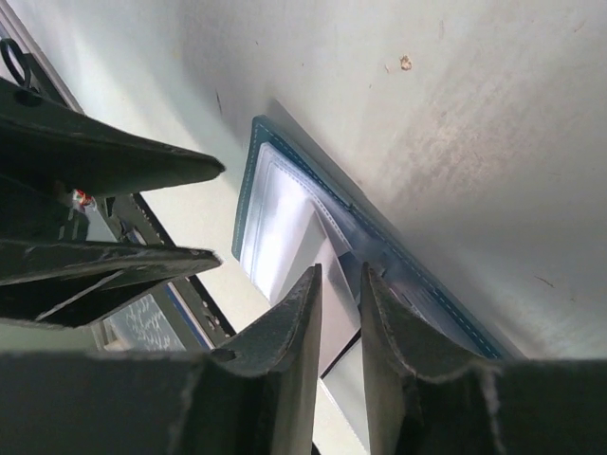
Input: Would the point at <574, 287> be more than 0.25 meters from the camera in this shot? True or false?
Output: false
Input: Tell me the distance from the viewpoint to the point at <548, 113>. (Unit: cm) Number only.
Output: 9.1
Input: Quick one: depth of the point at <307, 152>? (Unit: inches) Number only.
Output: 6.6
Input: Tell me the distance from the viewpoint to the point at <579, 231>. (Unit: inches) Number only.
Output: 3.7
